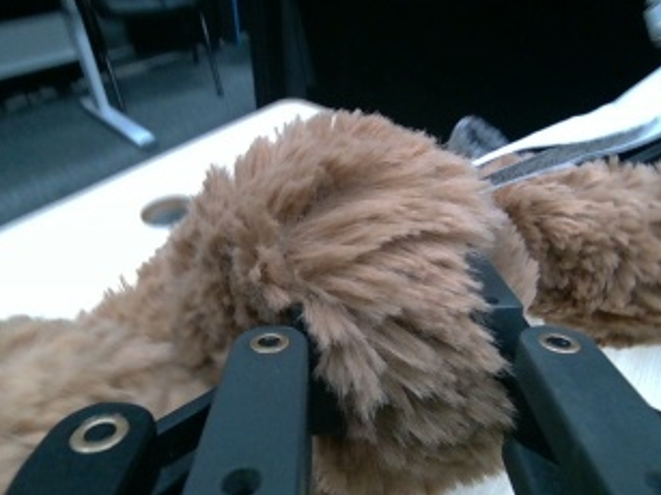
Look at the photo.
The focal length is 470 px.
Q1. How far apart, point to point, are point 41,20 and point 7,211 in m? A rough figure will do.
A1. Approximately 0.8 metres

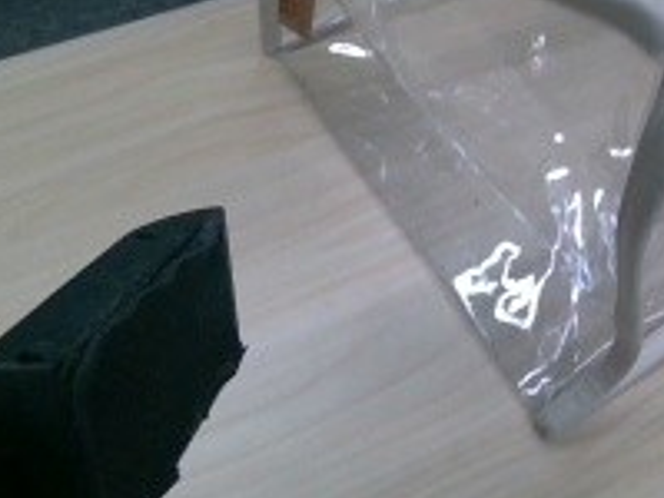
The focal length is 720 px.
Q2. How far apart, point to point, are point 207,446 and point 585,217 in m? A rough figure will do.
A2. Approximately 0.2 metres

